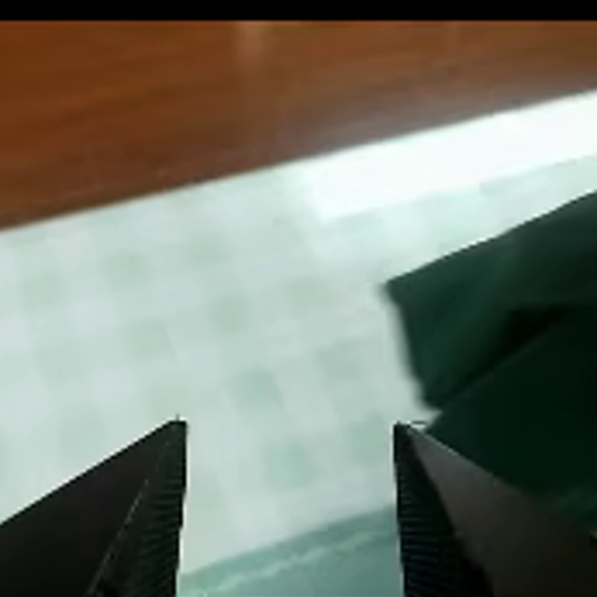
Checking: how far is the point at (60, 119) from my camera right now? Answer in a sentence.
The depth at the point at (60, 119) is 34.2 inches.
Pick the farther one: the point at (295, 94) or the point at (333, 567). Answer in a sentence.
Comparing how far the point at (295, 94) and the point at (333, 567) are from the camera, the farther is the point at (295, 94).
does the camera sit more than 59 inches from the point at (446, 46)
no
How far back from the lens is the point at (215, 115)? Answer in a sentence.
In camera coordinates, the point at (215, 115) has a depth of 34.8 inches.
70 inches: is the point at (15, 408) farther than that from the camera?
no
